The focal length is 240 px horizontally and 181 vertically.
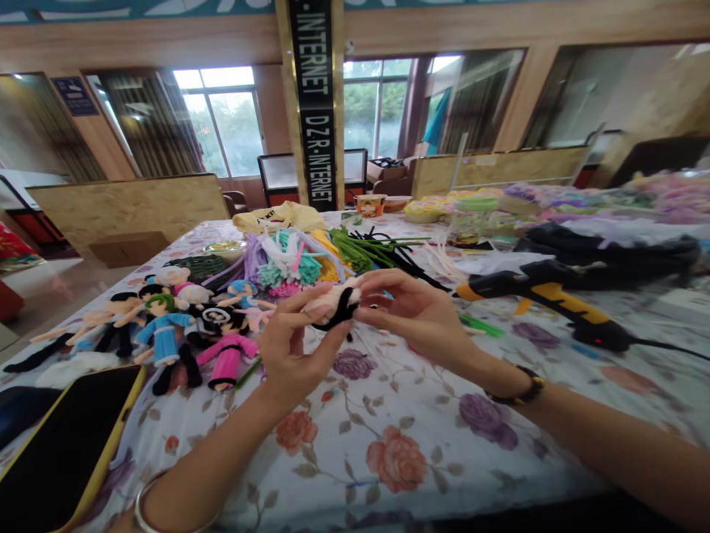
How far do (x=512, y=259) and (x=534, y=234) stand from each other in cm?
10.5

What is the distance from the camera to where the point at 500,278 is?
375 millimetres

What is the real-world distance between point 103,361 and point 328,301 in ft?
1.115

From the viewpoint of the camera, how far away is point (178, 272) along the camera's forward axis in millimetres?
329

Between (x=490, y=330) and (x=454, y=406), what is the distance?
15.8 cm

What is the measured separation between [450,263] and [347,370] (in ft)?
1.330

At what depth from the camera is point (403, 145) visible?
409.6 centimetres

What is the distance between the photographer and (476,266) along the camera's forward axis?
539mm

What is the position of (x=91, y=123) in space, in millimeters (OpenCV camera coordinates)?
(-2107, -1534, 1543)

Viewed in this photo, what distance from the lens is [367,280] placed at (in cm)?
20.4

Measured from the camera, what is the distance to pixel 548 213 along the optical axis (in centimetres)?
81.8

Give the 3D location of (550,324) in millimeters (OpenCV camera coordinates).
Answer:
(269, 111, 395)

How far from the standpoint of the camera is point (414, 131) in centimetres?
386.7

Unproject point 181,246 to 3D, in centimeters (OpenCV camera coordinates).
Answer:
(-61.3, -9.5, 73.7)

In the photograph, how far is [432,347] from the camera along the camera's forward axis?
19.5 centimetres

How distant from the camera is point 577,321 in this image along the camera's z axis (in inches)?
14.02
